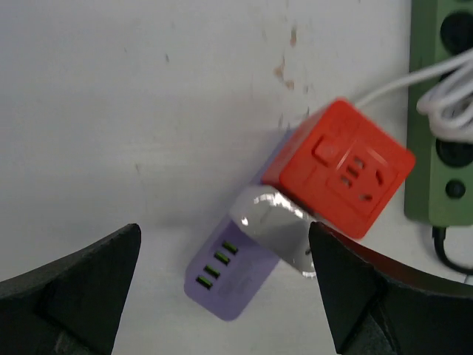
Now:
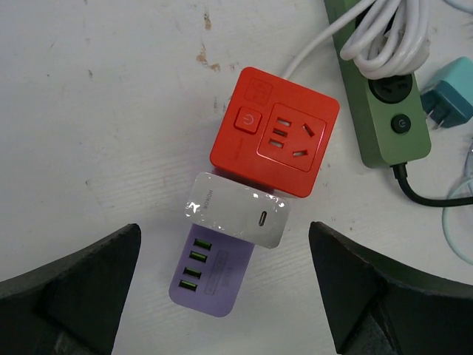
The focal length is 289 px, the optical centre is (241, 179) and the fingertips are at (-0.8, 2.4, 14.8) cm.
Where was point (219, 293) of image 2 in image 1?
[231, 298]
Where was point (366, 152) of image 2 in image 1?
[411, 205]
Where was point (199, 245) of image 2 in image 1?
[227, 247]
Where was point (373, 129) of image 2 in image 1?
[428, 186]
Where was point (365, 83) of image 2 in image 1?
[432, 141]
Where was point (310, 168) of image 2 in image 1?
[370, 214]
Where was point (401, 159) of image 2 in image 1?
[445, 222]
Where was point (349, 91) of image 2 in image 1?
[411, 140]
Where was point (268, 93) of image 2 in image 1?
[353, 130]
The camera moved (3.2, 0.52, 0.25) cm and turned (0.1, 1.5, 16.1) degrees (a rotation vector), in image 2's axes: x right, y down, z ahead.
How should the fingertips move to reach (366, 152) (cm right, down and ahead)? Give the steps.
Match in image 1: (411, 205)
Lens distortion: small
With the camera's turn undone = (411, 205) rotated by (-0.1, -1.5, -16.1) degrees = (402, 159)
Shift in x = 402 - 366 = 36 px
Pixels from centre = 402 - 241 = 161 px
Depth = (focal length * move right - pixels from centre * move ahead) / shift = (289 * 3.2 - 161 * 0.25) / 36 = (924.8 - 40.25) / 36 = 884.55 / 36 = 24.6 cm
Right of the camera = (x - centre x) * depth / focal length = (366 - 241) * 24.6 / 289 = 10.6 cm
Down from the camera = (y - centre y) * depth / focal length = (152 - 179) * 24.6 / 289 = -2.3 cm
Offset = (right, down, depth) - fingertips = (10.6, -2.3, 24.6) - (-0.8, 2.4, 14.8) = (11.4, -4.7, 9.8) cm
Between the fingers? no
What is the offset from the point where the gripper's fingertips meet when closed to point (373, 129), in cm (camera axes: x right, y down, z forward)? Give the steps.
Match in image 1: (428, 186)
Lens distortion: small
With the camera's turn undone = (428, 186) rotated by (-0.1, -1.5, -16.1) degrees = (412, 136)
Shift in x = 412 - 373 = 39 px
Pixels from centre = 412 - 241 = 171 px
Depth = (focal length * move right - pixels from centre * move ahead) / shift = (289 * 3.2 - 171 * 0.25) / 39 = (924.8 - 42.75) / 39 = 882.05 / 39 = 22.6 cm
Right of the camera = (x - centre x) * depth / focal length = (373 - 241) * 22.6 / 289 = 10.3 cm
Down from the camera = (y - centre y) * depth / focal length = (129 - 179) * 22.6 / 289 = -3.9 cm
Offset = (right, down, depth) - fingertips = (10.3, -3.9, 22.6) - (-0.8, 2.4, 14.8) = (11.1, -6.3, 7.8) cm
Between the fingers? no
